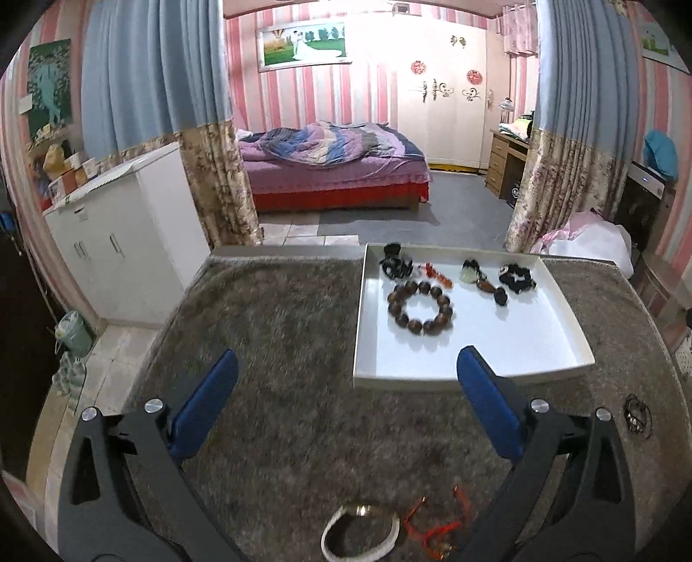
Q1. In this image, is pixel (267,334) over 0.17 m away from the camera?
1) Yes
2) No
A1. 1) Yes

